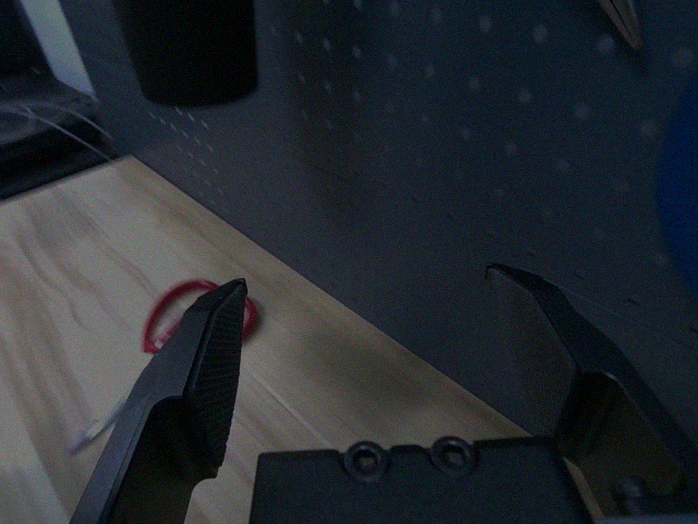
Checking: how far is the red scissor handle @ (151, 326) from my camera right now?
I'd estimate 0.33 m.
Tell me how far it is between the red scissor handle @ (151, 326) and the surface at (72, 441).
I get 0.09 m.
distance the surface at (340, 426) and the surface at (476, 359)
roughly 0.10 m
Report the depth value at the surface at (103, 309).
0.34 m.
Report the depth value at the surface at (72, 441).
Estimated at 0.27 m.
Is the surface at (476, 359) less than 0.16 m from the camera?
no
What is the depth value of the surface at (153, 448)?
It's 0.08 m away.
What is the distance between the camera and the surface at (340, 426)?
0.28 m, roughly.
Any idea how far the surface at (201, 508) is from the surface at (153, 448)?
It's about 0.21 m.
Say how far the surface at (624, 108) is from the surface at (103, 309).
Around 0.36 m.
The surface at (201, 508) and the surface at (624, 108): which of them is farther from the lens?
The surface at (201, 508) is the more distant one.
